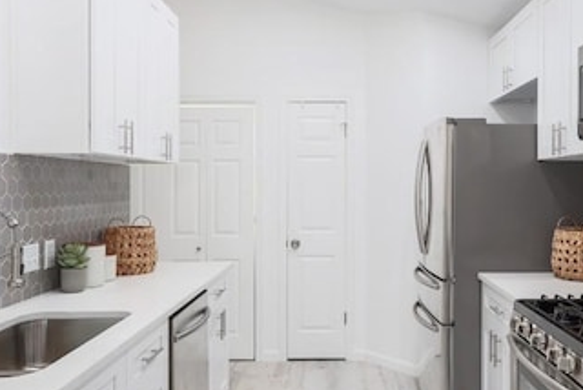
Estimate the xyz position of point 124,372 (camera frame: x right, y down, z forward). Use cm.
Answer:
(-52, 57, 198)

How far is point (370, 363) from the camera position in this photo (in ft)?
15.5

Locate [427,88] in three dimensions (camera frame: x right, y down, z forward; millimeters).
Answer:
(1012, -787, 4413)

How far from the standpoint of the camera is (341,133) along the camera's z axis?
4.90m

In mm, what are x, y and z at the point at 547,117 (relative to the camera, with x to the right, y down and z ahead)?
(1324, -401, 2997)

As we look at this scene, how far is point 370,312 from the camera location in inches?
188

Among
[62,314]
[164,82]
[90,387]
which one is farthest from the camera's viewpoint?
[164,82]

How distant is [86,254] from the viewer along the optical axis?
2.93 m

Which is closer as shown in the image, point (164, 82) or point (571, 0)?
point (571, 0)

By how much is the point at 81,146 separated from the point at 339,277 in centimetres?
279

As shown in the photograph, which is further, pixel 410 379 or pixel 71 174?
pixel 410 379

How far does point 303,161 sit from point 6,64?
269cm

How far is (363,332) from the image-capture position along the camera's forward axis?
4849 millimetres

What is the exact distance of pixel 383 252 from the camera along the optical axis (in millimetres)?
4660

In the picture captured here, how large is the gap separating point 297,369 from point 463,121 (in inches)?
96.7

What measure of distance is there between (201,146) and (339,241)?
1.35 m

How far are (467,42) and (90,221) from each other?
9.57 feet

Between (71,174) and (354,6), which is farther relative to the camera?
(354,6)

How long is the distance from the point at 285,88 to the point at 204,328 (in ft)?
8.17

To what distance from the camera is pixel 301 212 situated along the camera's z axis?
16.1 feet

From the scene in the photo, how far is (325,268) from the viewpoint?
16.1ft

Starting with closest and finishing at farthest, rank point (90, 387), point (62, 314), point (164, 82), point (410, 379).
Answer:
1. point (90, 387)
2. point (62, 314)
3. point (164, 82)
4. point (410, 379)

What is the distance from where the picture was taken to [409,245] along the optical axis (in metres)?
4.49
